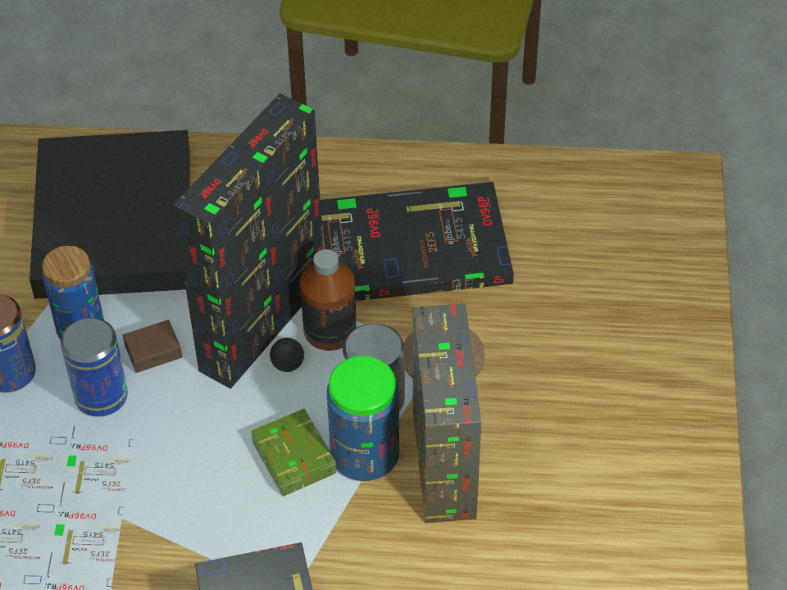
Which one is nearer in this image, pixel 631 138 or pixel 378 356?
pixel 378 356

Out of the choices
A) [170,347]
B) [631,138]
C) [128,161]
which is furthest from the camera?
[631,138]

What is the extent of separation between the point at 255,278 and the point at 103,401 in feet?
0.790

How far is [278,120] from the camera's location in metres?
2.143

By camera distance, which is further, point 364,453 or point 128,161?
point 128,161

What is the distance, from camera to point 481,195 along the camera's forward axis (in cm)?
246.5

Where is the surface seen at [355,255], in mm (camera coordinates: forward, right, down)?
(2404, -49, -52)

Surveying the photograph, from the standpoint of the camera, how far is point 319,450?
2.207 meters

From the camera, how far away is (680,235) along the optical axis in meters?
2.446

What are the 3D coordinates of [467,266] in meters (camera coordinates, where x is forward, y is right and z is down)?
(2.390, 0.096, -0.036)

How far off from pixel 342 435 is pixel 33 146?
70.3 centimetres

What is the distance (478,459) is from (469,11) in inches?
55.99

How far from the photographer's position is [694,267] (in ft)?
7.913

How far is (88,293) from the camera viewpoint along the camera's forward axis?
2269mm

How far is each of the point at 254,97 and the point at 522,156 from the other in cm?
139.2

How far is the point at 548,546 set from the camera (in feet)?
7.078

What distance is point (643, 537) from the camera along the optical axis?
2163 mm
